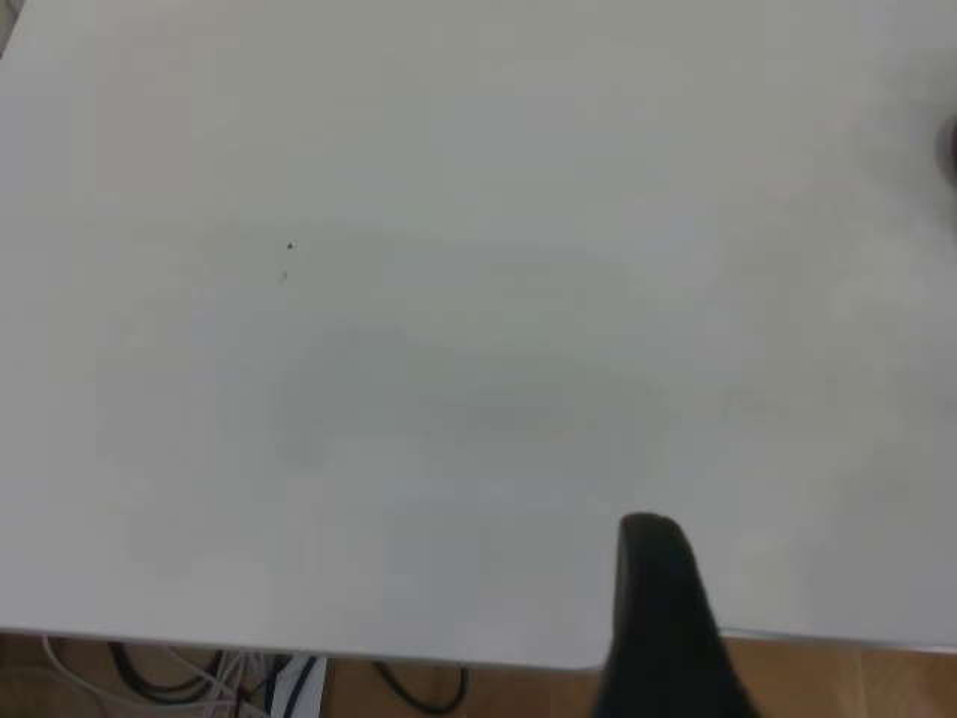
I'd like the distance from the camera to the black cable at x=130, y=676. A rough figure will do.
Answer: Maybe 149 cm.
